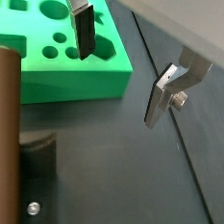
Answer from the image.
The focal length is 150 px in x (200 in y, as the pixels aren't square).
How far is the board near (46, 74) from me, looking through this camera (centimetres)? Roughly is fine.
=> About 19 cm.
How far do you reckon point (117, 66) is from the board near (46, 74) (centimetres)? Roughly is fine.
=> About 11 cm.
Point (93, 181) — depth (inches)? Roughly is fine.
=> About 8 in.
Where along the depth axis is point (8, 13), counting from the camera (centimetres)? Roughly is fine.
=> About 22 cm.
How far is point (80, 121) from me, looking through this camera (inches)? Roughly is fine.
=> About 9 in.
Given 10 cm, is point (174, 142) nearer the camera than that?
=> No.
